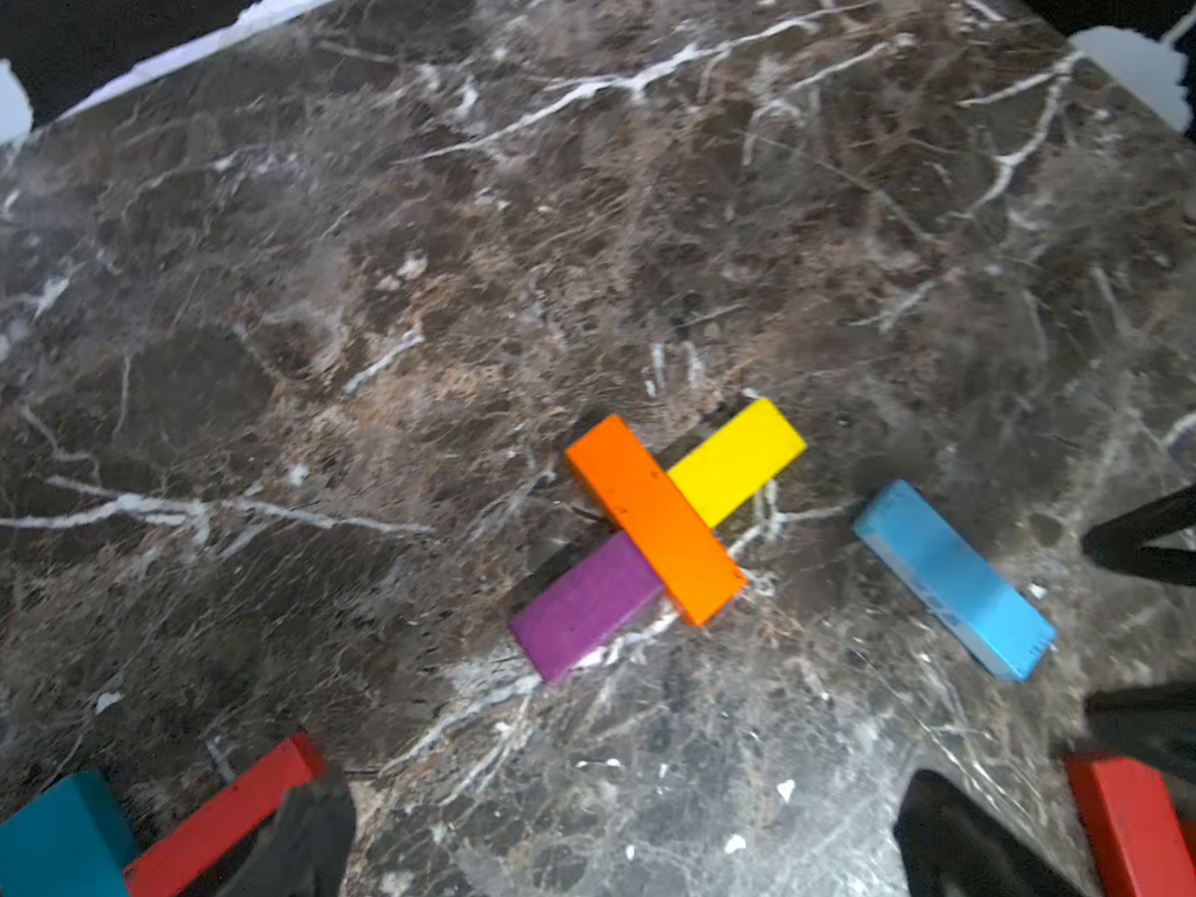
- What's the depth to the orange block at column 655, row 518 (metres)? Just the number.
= 0.236
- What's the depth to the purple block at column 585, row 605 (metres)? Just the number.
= 0.223
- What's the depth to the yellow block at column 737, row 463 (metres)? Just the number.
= 0.248
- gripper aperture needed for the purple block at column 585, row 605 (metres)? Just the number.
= 0.029
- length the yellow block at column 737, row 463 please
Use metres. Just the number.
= 0.059
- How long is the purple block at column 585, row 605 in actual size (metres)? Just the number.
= 0.059
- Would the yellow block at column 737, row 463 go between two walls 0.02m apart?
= No
